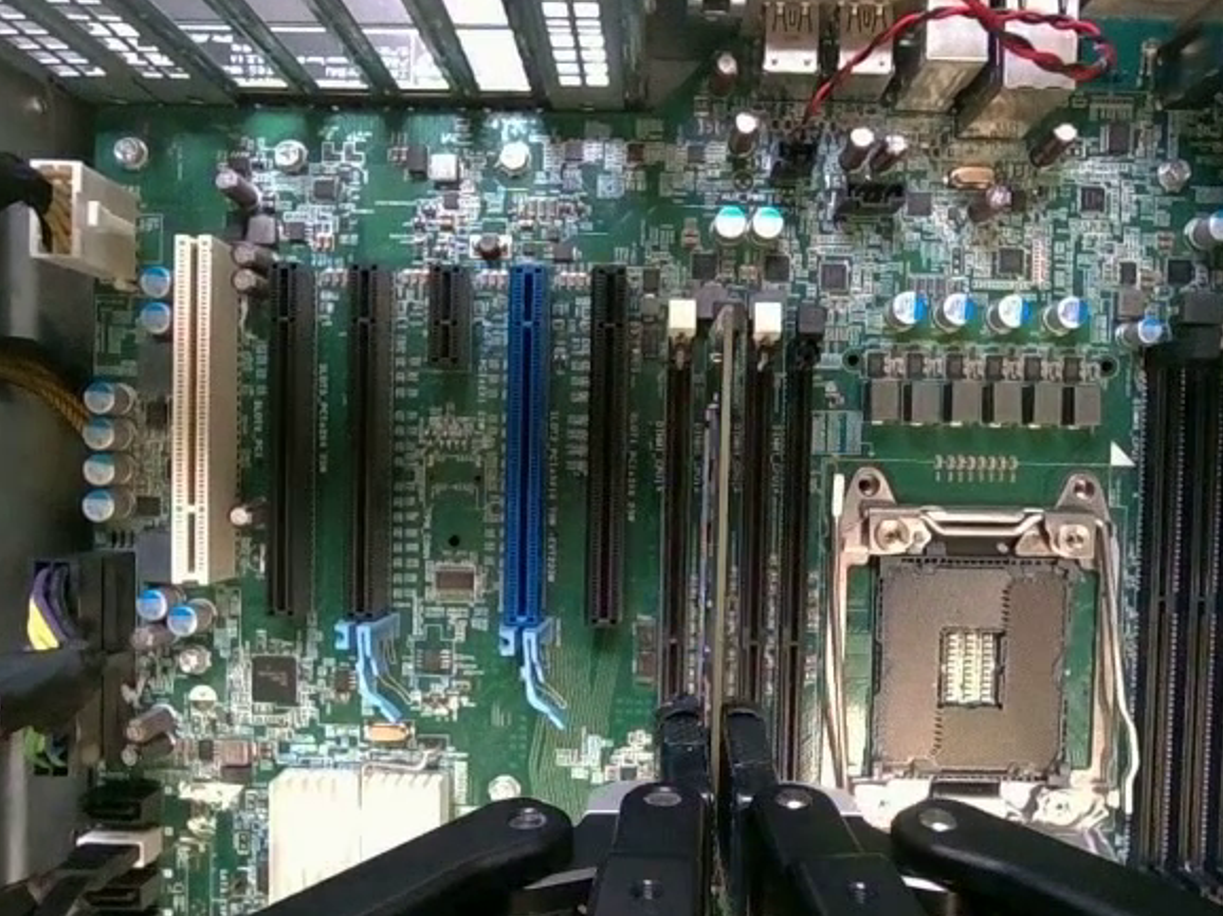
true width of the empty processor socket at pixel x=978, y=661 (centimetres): 4.9
